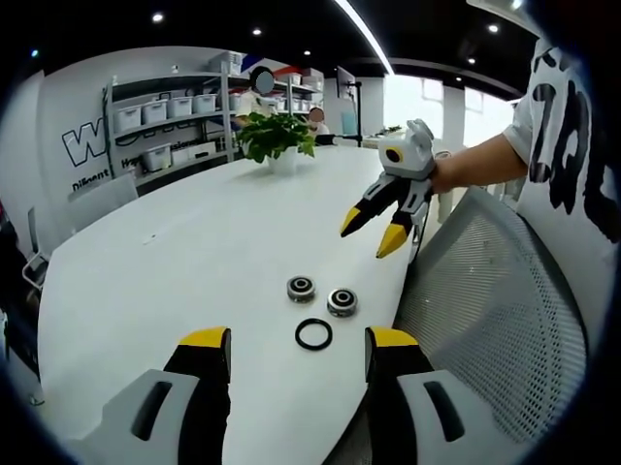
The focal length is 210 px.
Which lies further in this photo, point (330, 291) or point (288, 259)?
point (288, 259)

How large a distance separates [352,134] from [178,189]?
5.805 feet

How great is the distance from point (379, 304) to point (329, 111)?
5775mm

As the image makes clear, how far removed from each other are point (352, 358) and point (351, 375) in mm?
22

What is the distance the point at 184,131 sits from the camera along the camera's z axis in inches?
87.29

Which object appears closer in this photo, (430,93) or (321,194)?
(321,194)

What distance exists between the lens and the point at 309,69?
138.79 inches

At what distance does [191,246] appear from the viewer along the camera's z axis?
417mm

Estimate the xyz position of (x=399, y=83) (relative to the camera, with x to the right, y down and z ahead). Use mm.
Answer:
(2397, -3939, 3815)

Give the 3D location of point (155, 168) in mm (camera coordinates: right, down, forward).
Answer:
(-1679, -759, 1747)

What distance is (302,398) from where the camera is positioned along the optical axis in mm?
166

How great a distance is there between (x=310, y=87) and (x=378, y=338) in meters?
4.668

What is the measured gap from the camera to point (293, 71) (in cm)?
351.5

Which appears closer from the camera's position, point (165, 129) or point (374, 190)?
point (374, 190)

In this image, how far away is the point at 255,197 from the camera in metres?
0.668

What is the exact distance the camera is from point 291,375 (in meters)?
0.191

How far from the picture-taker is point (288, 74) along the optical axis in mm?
2923
